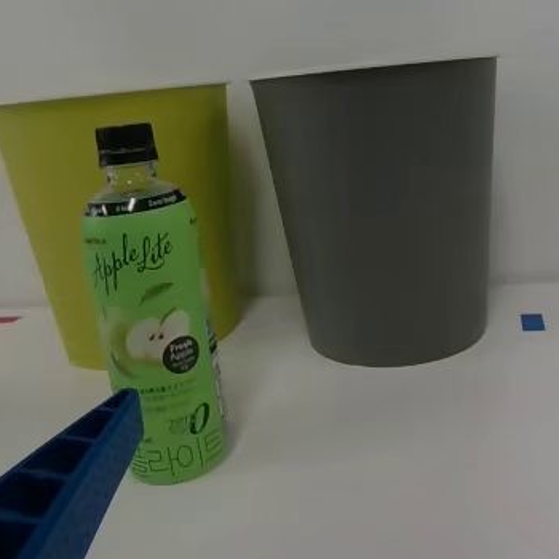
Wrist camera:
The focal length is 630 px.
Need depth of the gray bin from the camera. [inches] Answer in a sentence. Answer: The gray bin sits about 17.7 inches away.
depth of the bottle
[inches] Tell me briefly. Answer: About 13.0 inches.
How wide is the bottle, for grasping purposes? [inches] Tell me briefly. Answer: Best guess: 2.3 inches.
